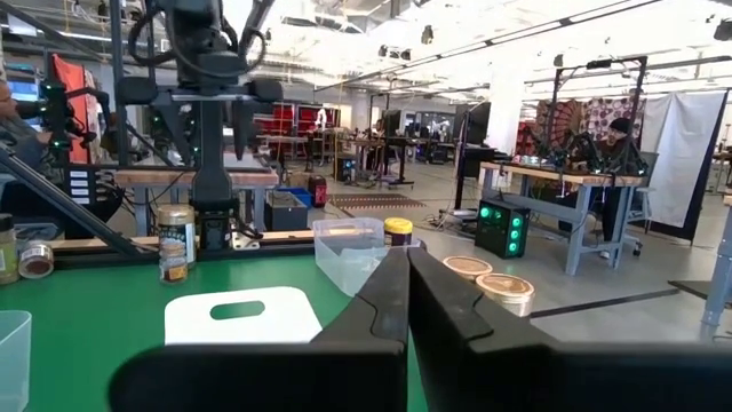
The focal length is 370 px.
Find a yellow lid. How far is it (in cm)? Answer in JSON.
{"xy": [397, 224], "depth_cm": 62.1}
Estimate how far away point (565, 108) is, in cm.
360.7
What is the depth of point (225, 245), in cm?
73.5
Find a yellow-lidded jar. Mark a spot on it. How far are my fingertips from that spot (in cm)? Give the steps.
Where the fingertips would meet: at (400, 266), depth ≈ 10.9 cm
Yellow-lidded jar: at (509, 291), depth ≈ 37.7 cm
Ahead = object depth - fingertip depth = 37.7 - 10.9 = 26.8 cm
Right of the fingertips ≈ 13.7 cm
Down from the fingertips ≈ 7.1 cm
Total distance = sqrt(ahead^2 + right^2 + down^2) = sqrt(26.8^2 + 13.7^2 + 7.1^2) = 30.9 cm
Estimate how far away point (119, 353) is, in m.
0.419
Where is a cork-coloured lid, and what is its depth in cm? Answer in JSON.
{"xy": [471, 268], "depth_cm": 43.8}
